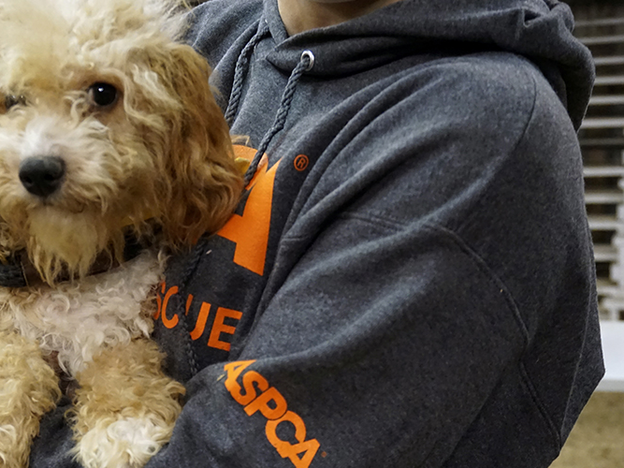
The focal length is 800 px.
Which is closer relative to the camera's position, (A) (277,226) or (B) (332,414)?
(B) (332,414)

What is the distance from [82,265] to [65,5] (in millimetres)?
400

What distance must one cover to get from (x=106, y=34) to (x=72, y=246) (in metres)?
0.32

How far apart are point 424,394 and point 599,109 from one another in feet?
25.6

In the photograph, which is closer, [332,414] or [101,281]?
[332,414]

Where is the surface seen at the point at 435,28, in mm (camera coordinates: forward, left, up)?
(1135, -173, 289)

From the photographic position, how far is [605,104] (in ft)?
25.7

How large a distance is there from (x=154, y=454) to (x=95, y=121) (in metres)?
0.49

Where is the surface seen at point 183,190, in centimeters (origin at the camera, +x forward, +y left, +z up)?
(121, 19, 7)

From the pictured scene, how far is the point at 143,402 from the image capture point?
1213mm

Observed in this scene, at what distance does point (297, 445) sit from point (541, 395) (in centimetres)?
39

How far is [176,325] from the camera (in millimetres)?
1191

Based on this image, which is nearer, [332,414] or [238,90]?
[332,414]

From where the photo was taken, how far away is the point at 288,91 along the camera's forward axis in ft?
4.15

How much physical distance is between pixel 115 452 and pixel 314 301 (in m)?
0.38

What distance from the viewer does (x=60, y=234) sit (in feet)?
3.80

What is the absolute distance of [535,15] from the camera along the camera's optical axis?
1.16m

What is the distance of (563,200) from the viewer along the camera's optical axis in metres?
1.04

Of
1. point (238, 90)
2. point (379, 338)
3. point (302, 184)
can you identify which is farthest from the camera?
point (238, 90)

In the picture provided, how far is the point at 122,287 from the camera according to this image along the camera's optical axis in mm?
1281

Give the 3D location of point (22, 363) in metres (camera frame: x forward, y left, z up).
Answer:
(1.24, 0.46, -0.20)

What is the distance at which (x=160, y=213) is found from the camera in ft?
4.03

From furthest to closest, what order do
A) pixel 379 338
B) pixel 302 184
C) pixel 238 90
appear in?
pixel 238 90 > pixel 302 184 > pixel 379 338
